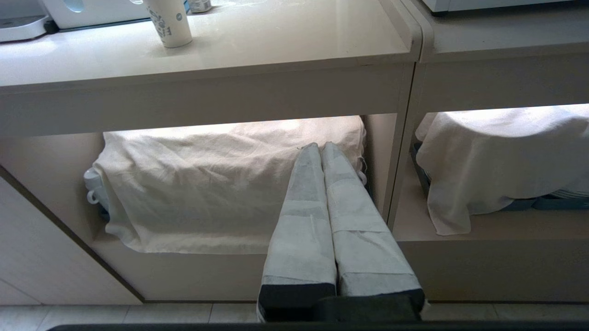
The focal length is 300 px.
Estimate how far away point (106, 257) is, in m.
0.89
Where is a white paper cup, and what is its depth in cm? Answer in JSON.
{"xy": [172, 16], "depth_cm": 49.2}
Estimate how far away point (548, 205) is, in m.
0.77
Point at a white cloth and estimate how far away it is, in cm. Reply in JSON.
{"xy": [499, 155], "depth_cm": 67.3}
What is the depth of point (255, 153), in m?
0.78
